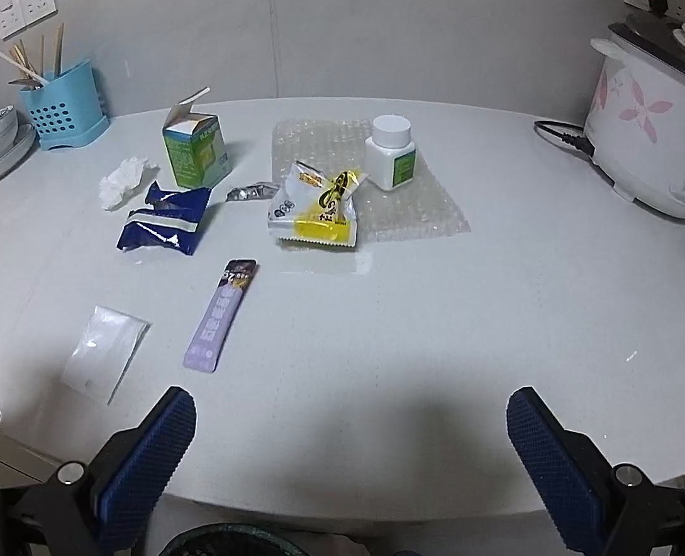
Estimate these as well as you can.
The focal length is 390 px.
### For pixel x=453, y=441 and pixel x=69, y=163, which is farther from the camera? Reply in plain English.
Pixel x=69, y=163 is deeper.

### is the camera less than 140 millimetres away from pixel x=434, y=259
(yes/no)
No

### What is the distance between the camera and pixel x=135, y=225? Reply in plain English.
Roughly 334 millimetres.

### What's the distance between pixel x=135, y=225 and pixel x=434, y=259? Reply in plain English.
Around 282 millimetres, point to point.

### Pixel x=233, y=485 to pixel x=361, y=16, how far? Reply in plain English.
Best guess: 555 millimetres.

